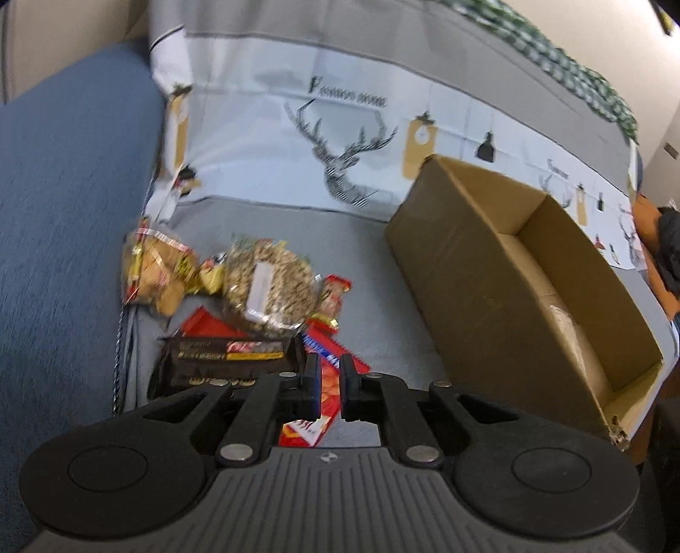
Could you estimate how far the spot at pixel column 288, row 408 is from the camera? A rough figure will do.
4 inches
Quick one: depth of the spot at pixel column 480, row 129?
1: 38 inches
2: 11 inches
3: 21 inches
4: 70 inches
3
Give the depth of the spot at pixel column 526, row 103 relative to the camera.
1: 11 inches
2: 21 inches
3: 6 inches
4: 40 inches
2
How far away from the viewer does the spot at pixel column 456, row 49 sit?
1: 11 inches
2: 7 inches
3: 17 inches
3
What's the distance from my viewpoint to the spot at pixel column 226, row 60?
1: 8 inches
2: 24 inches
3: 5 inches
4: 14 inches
4
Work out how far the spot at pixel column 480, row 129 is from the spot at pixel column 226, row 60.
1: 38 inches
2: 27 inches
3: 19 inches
3
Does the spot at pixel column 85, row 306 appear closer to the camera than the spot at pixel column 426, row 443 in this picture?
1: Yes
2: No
2
